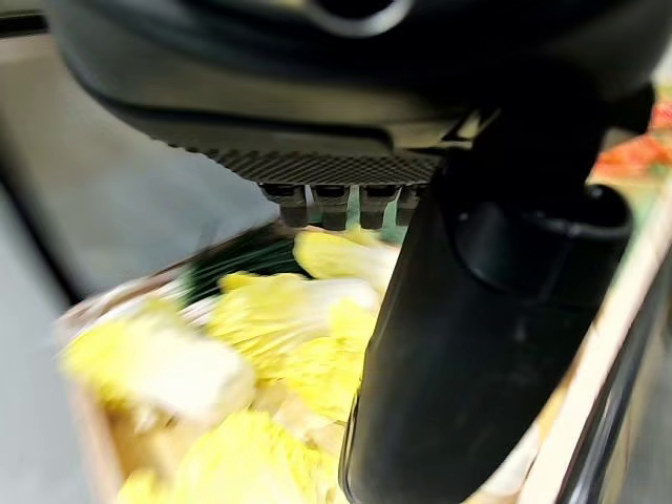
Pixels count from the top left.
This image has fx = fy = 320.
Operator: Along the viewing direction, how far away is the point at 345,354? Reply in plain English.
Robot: Its depth is about 9.6 inches.
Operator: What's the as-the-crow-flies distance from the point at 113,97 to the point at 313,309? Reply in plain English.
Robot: Best guess: 11.3 inches.
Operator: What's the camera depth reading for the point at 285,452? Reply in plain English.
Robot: It's about 8.3 inches away.
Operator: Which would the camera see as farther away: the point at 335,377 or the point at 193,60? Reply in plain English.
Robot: My answer is the point at 335,377.
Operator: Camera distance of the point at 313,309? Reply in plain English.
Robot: Its depth is about 13.0 inches.
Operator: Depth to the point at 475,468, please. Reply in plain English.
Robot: 2.7 inches from the camera.
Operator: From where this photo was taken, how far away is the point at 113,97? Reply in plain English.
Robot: The depth is 2.0 inches.
